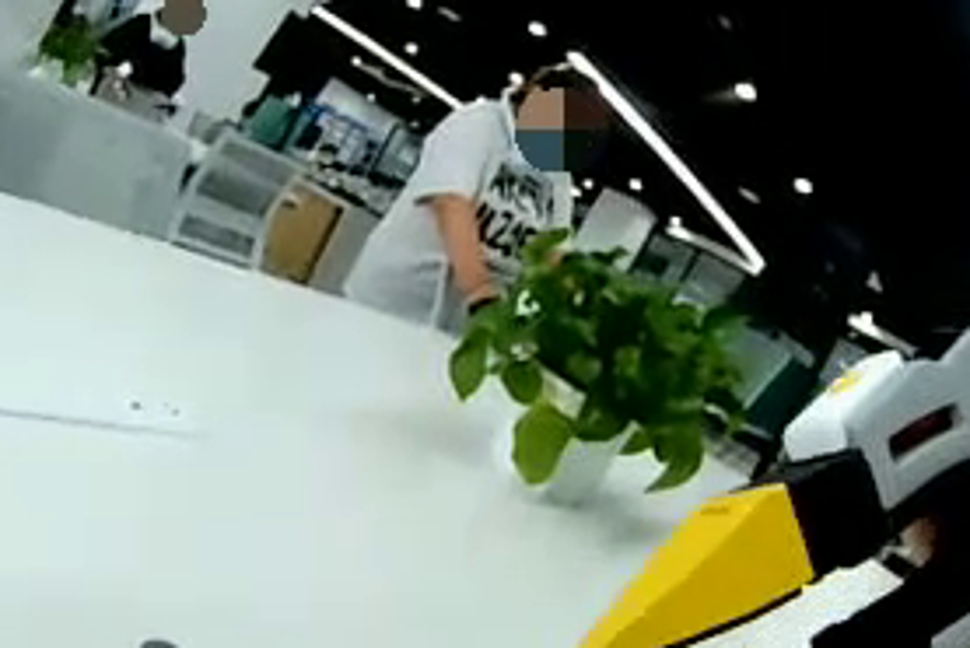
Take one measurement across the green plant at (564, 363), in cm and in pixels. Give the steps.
Physical size ~ 28.8 cm
Edge pixels: (473, 316), (703, 435)
Size in the image = sqrt((703 - 473)**2 + (435 - 316)**2) = 259 px
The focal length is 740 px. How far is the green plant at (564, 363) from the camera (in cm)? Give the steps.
Depth = focal length * physical size / size in the image = 740 * 28.8 / 259 = 82.3 cm
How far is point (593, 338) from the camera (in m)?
0.79
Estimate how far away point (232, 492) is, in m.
0.47
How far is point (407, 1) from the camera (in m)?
5.43
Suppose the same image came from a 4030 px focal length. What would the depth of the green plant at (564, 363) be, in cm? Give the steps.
Depth = focal length * physical size / size in the image = 4030 * 28.8 / 259 = 448.1 cm
